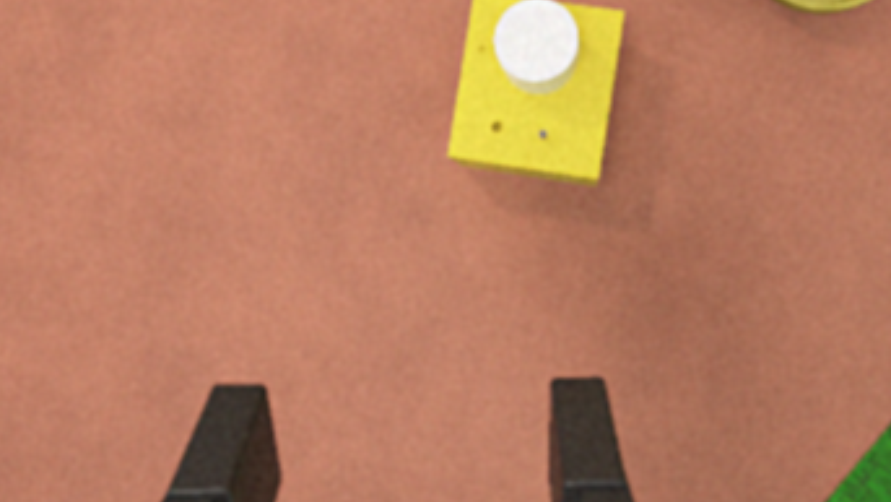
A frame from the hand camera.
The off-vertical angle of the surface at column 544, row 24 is 90 deg.
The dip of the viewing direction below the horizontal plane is 81 deg.
